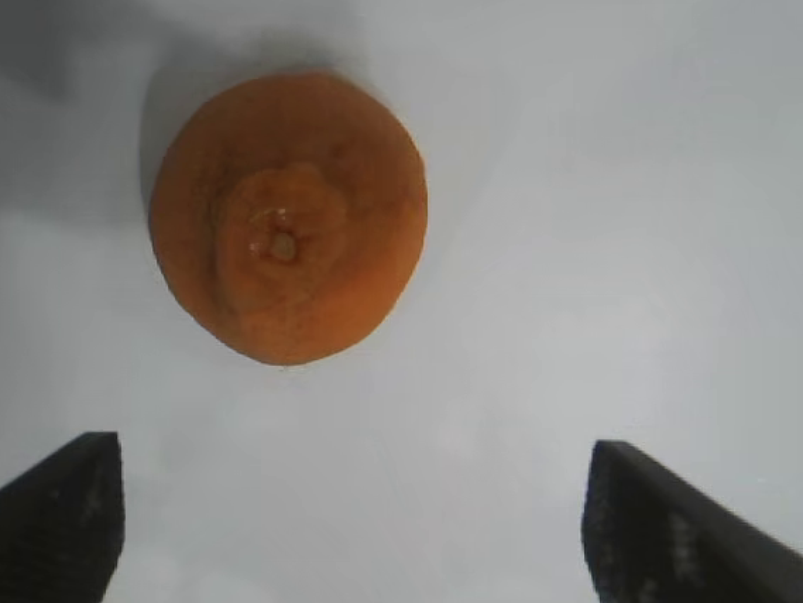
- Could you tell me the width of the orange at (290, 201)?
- Approx. 8.1 centimeters.
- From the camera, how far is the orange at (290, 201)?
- Approx. 18.0 centimeters.
